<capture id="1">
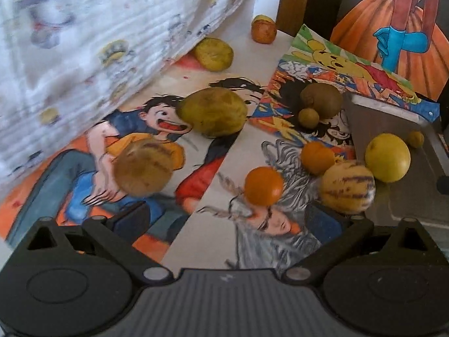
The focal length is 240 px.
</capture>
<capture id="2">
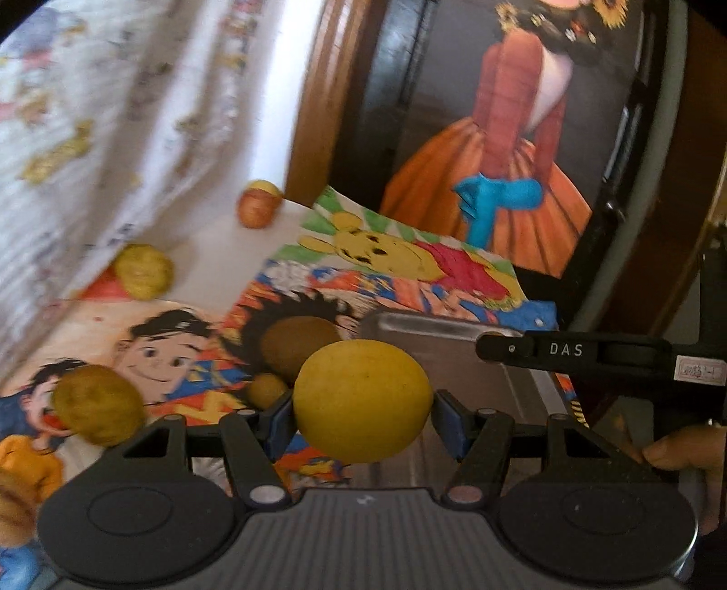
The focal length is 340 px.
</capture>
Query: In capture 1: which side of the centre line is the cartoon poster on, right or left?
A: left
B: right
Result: B
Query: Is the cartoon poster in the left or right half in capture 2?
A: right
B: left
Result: A
